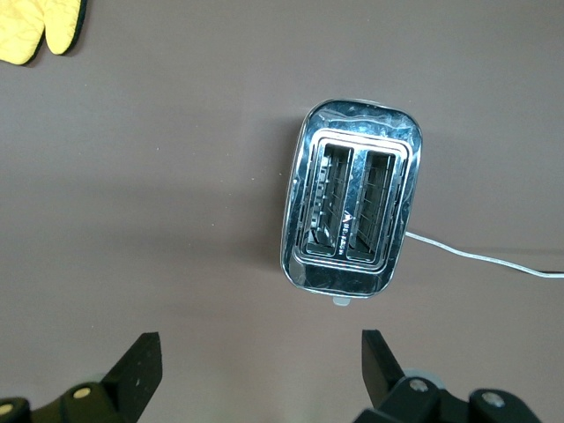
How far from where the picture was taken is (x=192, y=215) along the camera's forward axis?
612 millimetres

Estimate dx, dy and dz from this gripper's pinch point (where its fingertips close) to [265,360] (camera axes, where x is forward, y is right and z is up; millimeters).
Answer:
(494, -25, -227)

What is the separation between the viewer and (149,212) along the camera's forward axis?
2.006 ft

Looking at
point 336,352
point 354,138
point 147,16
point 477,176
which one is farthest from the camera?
point 336,352

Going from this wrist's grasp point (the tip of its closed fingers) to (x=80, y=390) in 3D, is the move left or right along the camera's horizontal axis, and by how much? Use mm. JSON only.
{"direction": "left", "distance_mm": 51}

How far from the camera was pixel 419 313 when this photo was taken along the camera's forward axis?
639mm

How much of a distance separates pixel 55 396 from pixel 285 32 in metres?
0.816

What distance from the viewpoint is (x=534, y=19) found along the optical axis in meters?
0.557

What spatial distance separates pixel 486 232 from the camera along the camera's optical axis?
24.13 inches

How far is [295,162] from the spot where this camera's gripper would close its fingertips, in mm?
287

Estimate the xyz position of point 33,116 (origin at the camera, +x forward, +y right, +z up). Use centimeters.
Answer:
(58.6, -43.4, 16.7)

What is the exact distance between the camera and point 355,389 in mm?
666

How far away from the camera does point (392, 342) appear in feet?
2.131

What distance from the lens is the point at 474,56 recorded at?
56.6cm

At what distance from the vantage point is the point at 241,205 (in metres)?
0.609

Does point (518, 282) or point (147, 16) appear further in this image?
point (518, 282)

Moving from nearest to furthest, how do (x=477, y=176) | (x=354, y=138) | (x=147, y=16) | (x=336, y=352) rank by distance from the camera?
(x=354, y=138) < (x=147, y=16) < (x=477, y=176) < (x=336, y=352)

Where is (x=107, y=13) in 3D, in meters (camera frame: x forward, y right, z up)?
(0.561, -0.293, 0.331)

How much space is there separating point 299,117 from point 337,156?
18.1 cm

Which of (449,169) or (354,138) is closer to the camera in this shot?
(354,138)

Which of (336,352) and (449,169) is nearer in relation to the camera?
(449,169)

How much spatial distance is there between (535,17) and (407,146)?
1.267 ft

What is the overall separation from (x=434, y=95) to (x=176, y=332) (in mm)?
634

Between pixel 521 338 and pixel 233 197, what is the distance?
606 millimetres

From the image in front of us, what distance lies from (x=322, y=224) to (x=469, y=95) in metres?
0.354

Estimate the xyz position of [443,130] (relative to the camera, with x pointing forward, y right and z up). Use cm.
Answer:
(58.6, 27.6, 14.2)

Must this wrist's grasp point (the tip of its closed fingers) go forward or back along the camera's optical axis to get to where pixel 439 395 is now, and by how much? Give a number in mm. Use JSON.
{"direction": "back", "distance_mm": 63}
